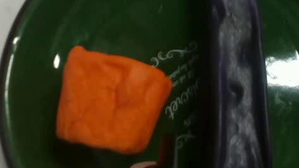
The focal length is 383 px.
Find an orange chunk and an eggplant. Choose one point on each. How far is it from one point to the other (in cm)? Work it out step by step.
Orange chunk: pixel (112, 107), depth ≈ 19.0 cm
Eggplant: pixel (237, 88), depth ≈ 20.6 cm
Offset across the image ≈ 6.4 cm
Depth offset = 20.6 - 19.0 = 1.6 cm
Total distance = √(offset across the image² + depth offset²) = √(6.4² + 1.6²) = 6.6 cm
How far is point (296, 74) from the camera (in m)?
0.255
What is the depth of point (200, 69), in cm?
25.4
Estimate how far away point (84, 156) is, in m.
0.238
